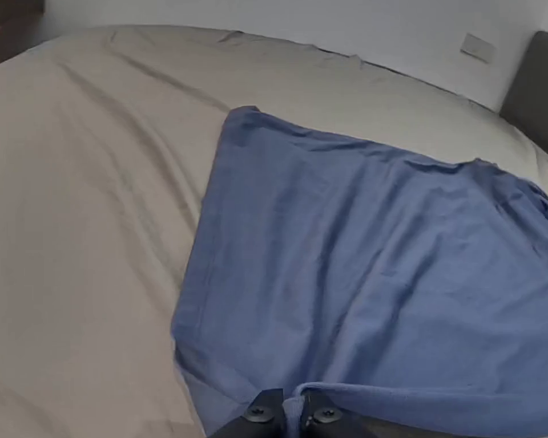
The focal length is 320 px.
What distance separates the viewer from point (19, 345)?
17.9 centimetres

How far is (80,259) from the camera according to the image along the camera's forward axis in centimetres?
25.0

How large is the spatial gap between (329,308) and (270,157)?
234 mm

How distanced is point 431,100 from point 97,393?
119.6 cm

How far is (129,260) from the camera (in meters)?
0.26

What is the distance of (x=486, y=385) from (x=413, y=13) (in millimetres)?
1455

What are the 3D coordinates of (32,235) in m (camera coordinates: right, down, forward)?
(-0.232, 0.010, 0.258)

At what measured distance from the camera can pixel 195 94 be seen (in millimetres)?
581

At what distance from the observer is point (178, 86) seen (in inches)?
23.83

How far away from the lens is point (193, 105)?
53.6 centimetres

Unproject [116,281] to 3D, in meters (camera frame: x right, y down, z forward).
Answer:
(-0.128, 0.048, 0.241)

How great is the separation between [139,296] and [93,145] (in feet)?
0.86

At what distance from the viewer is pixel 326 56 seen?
1.16 metres

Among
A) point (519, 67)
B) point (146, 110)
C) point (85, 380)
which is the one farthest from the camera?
point (519, 67)

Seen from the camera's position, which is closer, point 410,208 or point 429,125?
point 410,208

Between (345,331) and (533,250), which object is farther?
(533,250)

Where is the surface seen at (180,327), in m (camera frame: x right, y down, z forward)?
(-0.069, 0.077, 0.220)

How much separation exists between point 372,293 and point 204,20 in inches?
53.96

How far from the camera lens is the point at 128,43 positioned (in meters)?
0.90

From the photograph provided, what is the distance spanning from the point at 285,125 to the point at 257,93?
18.1cm

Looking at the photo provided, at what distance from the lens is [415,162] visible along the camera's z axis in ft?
1.66

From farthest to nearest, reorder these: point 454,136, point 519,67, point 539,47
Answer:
point 519,67
point 539,47
point 454,136

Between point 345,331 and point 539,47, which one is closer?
point 345,331
